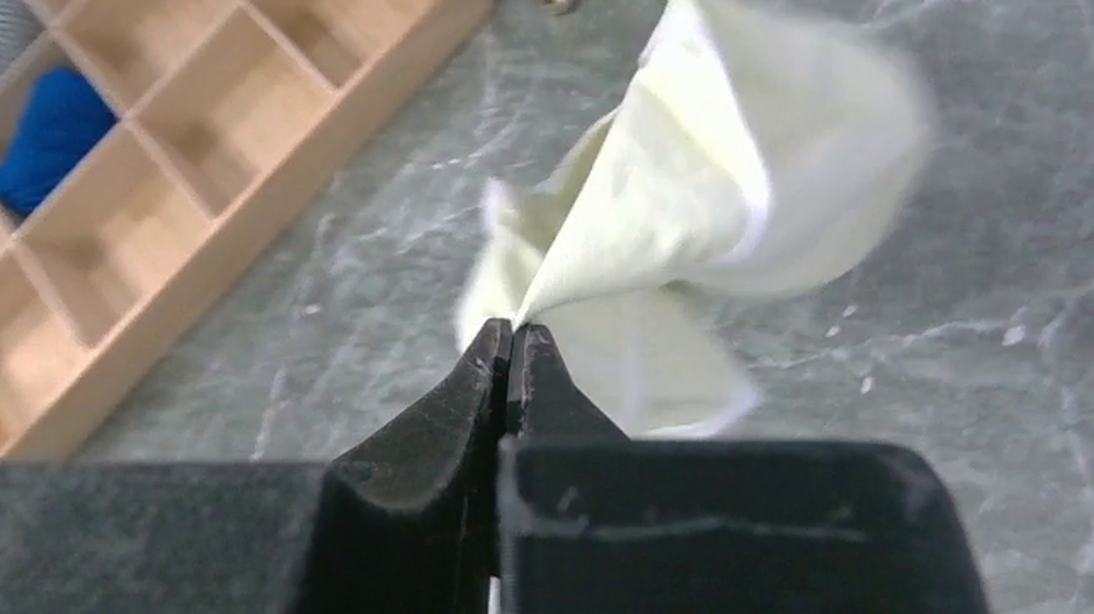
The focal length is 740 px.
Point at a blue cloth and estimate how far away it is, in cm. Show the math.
Pixel: (67, 121)
Edge pixels: (22, 119), (72, 168)
Apparent size = sqrt((72 - 22)^2 + (168 - 119)^2) = 70 px
Actual size: about 5.0 cm
Distance from the camera = focal length * actual size / apparent size = 740 * 5.0 / 70 = 52.9 cm
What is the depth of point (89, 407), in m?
0.468
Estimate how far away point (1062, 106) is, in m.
0.388
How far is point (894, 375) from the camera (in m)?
0.378
